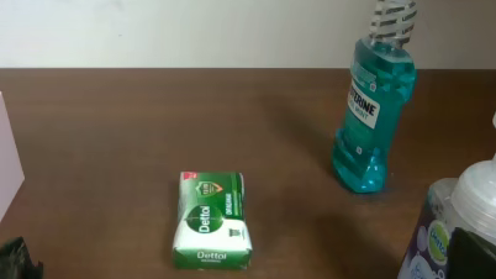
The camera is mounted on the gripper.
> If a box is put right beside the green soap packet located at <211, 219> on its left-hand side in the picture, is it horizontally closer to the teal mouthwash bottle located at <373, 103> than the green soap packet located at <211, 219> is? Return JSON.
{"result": "no"}
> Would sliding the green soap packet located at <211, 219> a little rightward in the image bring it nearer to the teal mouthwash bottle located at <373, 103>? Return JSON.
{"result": "yes"}
